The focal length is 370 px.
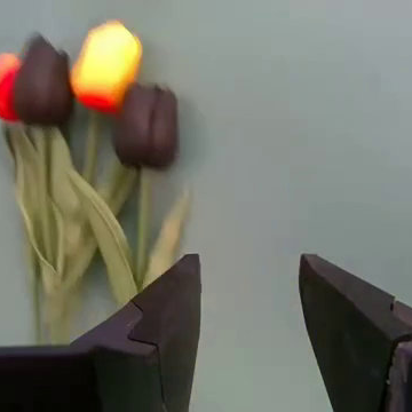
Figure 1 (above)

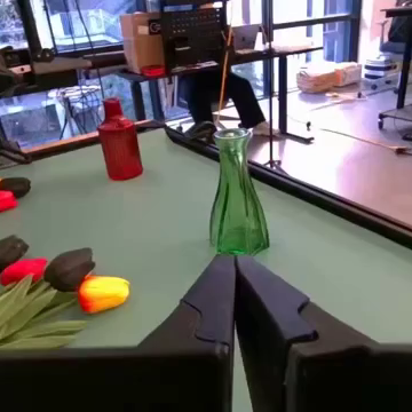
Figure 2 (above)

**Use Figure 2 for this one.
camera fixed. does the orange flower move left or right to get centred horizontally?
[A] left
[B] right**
B

